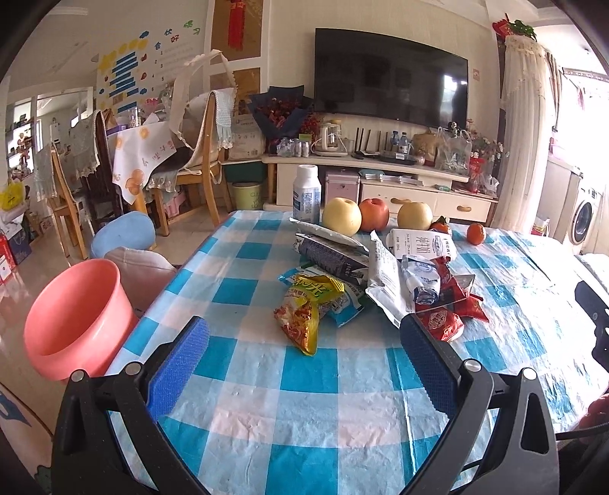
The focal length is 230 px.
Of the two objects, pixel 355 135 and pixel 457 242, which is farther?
pixel 355 135

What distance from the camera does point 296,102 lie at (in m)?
1.36

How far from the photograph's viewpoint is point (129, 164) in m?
0.96

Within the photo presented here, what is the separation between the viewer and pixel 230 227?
1.572ft

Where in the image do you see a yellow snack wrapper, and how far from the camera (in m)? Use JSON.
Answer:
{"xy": [305, 316], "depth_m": 0.239}

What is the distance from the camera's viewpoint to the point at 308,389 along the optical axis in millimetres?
188

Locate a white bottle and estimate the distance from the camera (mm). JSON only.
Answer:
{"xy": [306, 193], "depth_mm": 439}

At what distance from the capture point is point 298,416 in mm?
164

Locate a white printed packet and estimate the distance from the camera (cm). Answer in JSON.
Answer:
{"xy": [385, 278], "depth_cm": 24.7}

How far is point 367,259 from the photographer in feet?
1.04

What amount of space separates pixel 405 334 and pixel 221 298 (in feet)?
0.83

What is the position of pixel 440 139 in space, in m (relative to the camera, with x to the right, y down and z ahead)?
(0.963, -0.803, 1.338)

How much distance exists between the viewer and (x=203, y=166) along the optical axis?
1.23m

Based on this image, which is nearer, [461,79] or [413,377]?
[413,377]

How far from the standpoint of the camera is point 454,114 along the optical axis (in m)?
1.32

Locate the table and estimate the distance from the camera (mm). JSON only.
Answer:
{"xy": [267, 400], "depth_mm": 177}

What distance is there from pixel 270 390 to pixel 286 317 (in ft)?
0.27

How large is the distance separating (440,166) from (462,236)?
122.5cm

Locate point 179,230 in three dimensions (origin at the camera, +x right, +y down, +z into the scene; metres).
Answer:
(-0.911, -0.158, 1.514)

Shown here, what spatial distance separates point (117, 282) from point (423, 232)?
0.47 meters

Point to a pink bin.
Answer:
(74, 320)

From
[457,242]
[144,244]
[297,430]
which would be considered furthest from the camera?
[144,244]
